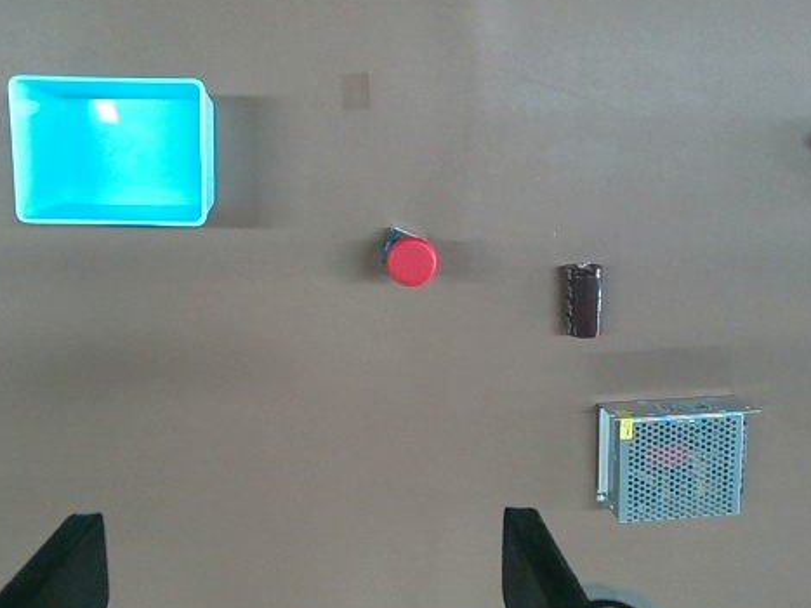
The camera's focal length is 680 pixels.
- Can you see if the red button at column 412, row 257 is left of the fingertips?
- no
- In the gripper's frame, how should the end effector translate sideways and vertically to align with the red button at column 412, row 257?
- right by 5.6 cm / up by 4.3 cm
